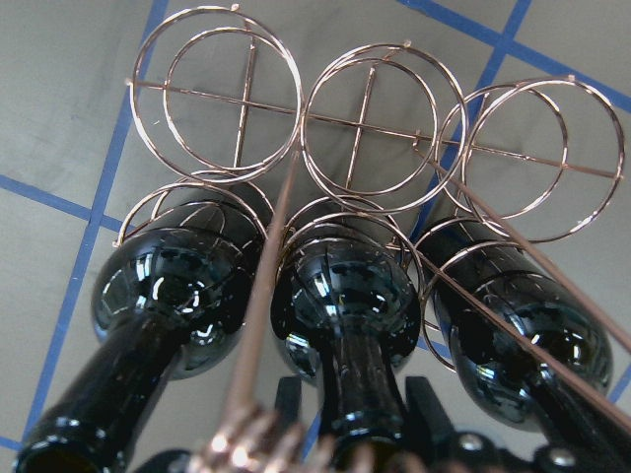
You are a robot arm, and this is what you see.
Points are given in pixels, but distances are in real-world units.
Going straight from the spot at pixel (x=87, y=277) to the spot at pixel (x=96, y=418) covers 11.0 in.
As the crow flies, the spot at pixel (x=279, y=138) to the spot at pixel (x=610, y=274) is 11.6 in.
The spot at pixel (x=87, y=277) lies at roughly 14.8 in from the camera.
The estimated depth of the spot at pixel (x=96, y=418) from the camera is 5.0 in.
The spot at pixel (x=425, y=89) appears at a camera distance of 13.2 in.
A straight line from the spot at pixel (x=425, y=89) to the spot at pixel (x=506, y=203) would be 4.4 in long.
